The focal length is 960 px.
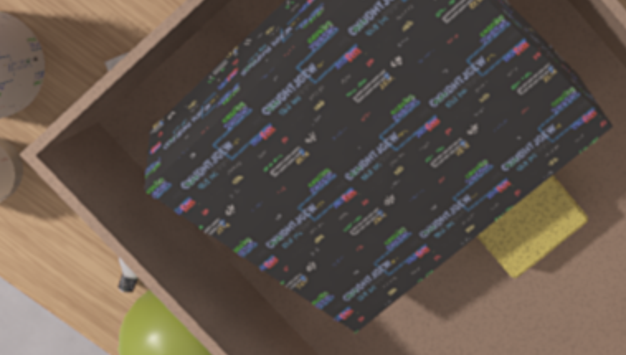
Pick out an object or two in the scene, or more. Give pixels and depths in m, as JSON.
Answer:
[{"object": "box", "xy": [372, 123], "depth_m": 0.512}]

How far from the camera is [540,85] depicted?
509 mm

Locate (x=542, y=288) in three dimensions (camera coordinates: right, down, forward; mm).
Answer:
(159, 76, 656)

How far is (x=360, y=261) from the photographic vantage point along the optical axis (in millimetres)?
567

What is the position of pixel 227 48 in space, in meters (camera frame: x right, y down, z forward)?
(-0.057, -0.086, 0.639)

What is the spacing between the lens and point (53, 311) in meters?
0.69

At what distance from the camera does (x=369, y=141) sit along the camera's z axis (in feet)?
1.70

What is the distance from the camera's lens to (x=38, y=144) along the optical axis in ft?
1.77

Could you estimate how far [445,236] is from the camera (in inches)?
22.15

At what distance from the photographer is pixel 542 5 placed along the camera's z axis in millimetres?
616

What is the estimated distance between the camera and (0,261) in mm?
686
